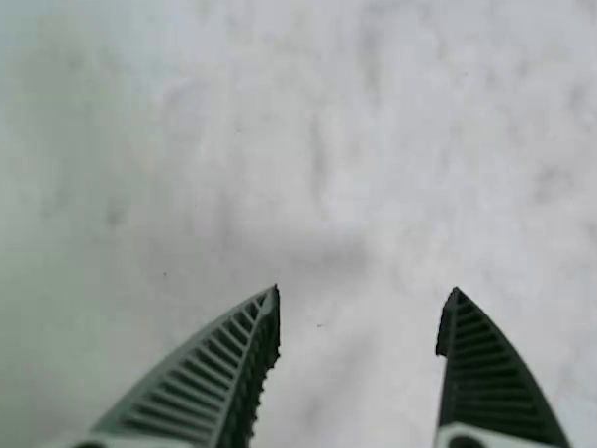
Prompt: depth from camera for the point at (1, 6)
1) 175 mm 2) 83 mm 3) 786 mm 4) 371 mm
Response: 1)

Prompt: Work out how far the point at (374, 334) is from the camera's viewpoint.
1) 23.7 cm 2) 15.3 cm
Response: 2)

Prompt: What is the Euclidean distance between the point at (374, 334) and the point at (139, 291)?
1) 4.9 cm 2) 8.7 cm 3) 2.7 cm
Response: 2)

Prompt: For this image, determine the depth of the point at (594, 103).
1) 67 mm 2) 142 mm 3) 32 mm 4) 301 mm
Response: 2)

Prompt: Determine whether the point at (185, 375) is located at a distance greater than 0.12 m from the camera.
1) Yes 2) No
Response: 2)

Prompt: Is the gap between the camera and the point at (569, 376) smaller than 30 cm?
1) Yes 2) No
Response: 1)

